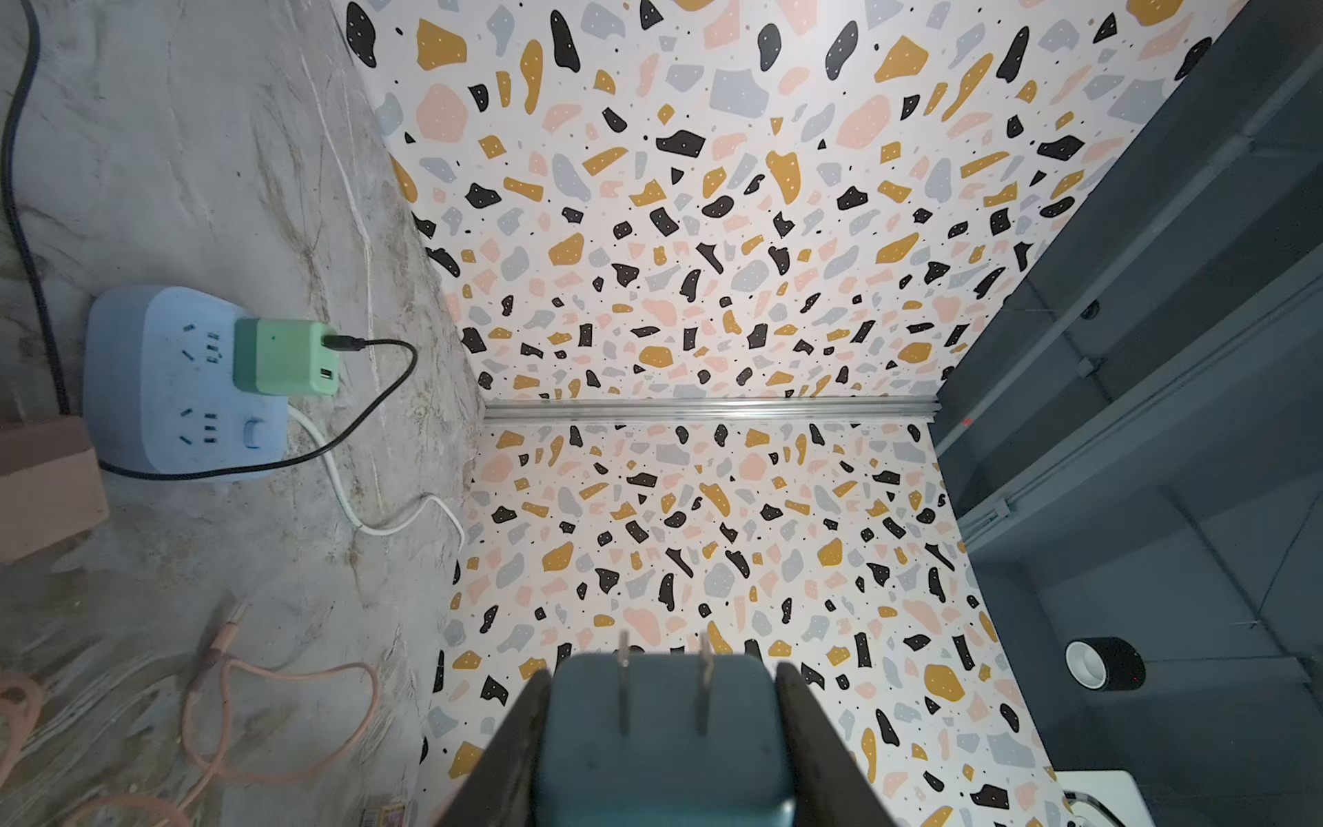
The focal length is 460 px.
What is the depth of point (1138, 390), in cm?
203.0
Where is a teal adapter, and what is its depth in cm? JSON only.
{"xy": [662, 760], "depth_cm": 7.2}
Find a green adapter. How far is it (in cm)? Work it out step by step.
Position in the image: (282, 358)
Endpoints: (285, 395), (288, 319)
Span in pixels = sqrt((288 - 285)^2 + (395 - 319)^2) = 76 px
Physical span ≈ 4.2 cm
Distance = focal length * physical span / span in pixels = 460 * 4.2 / 76 = 25.4 cm
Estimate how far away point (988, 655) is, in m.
0.819
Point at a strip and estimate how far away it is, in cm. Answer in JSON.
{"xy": [165, 380], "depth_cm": 23.1}
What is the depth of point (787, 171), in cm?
61.1
